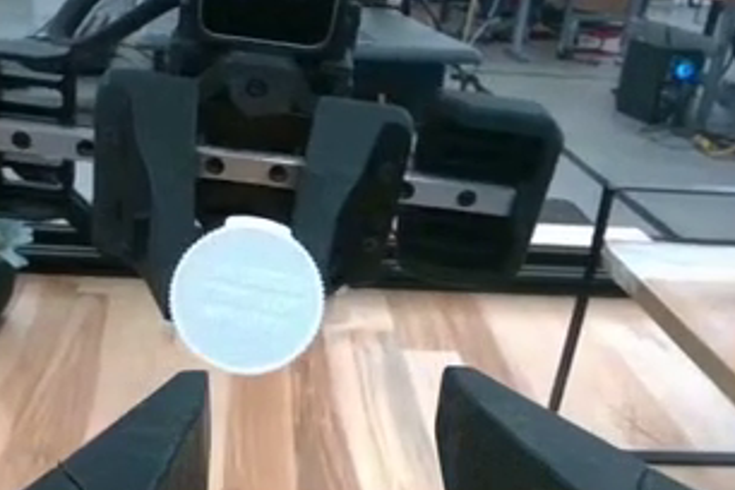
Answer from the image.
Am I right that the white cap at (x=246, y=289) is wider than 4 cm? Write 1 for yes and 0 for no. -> 0
